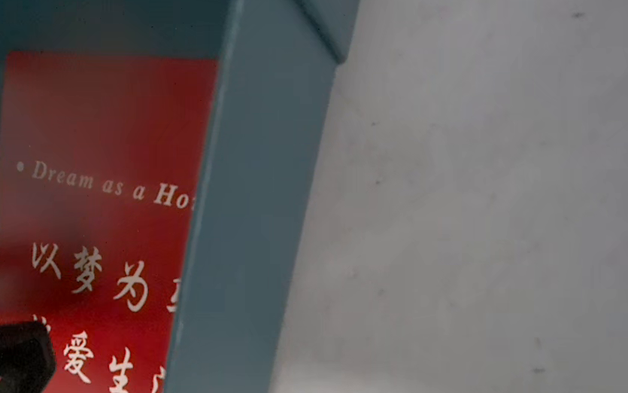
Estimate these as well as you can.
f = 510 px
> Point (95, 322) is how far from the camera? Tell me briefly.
About 13.9 cm.
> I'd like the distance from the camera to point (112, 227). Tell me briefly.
I'd say 13.9 cm.
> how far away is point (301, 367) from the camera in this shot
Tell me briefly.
About 13.0 cm.
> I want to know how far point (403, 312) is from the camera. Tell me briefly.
Close to 12.6 cm.
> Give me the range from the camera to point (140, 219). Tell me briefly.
13.7 cm.
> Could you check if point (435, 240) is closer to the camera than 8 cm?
no
